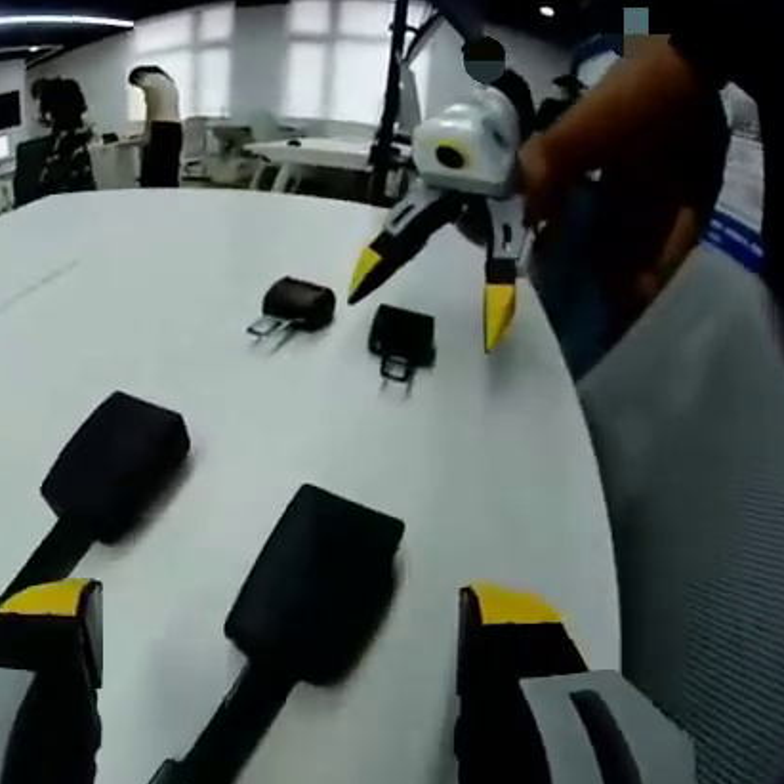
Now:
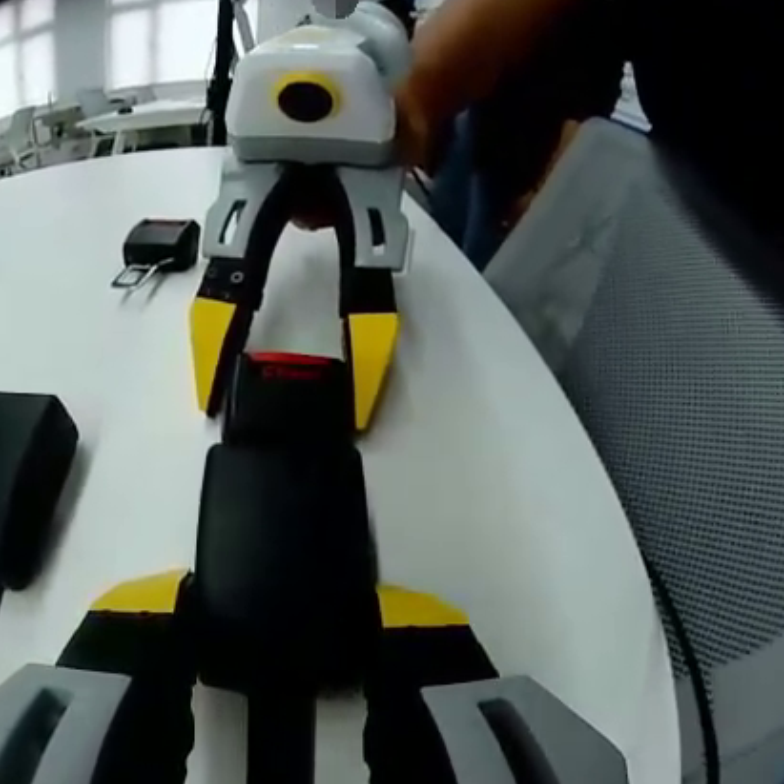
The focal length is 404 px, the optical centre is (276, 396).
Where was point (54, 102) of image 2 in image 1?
[226, 116]
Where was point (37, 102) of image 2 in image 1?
[209, 113]
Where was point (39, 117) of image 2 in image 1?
[210, 127]
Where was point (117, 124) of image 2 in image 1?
[284, 155]
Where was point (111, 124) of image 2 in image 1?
[278, 154]
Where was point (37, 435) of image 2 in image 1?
[159, 439]
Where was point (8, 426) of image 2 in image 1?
[137, 425]
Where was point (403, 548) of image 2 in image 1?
[406, 606]
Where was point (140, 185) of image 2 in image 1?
[291, 234]
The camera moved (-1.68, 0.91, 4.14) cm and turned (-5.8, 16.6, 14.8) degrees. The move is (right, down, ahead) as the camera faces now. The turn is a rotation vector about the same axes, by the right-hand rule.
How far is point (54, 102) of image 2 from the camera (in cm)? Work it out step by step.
In image 1: (226, 116)
Lens distortion: too large to triangulate
Depth by eye ≈ 274.0 cm
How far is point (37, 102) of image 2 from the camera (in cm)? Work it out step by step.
In image 1: (209, 113)
Lens distortion: too large to triangulate
Depth by eye ≈ 268.0 cm
